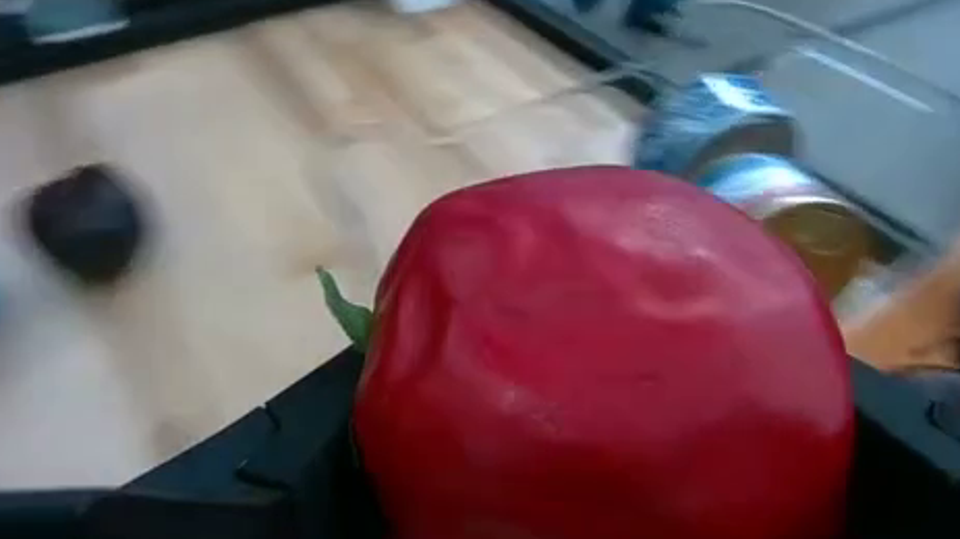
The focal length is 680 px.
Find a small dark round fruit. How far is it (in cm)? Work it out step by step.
Location: (86, 222)
Opposite edges: (64, 180), (113, 278)
Size in pixels = sqrt((113 - 64)**2 + (278 - 180)**2) = 110 px
Physical size ~ 5.2 cm
Depth = focal length * physical size / size in pixels = 680 * 5.2 / 110 = 32.1 cm
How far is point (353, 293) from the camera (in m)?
0.34
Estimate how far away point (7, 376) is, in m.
0.30
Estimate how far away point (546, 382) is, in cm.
6.4
